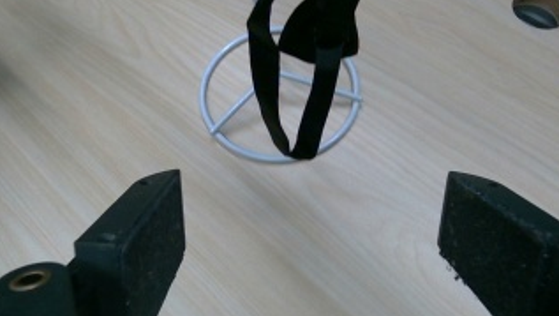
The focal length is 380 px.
### distance camera the surface at (x=119, y=290)
Options: 0.20 m | 0.04 m | 0.07 m | 0.11 m
0.07 m

### I need the actual distance from the surface at (x=496, y=142) to the surface at (x=52, y=186), not the on-screen one.
Options: 0.16 m | 0.35 m | 0.76 m
0.35 m

### Can you measure the surface at (x=415, y=71) to the surface at (x=104, y=20)?
Options: 0.43 m | 0.21 m | 0.62 m | 0.30 m
0.30 m

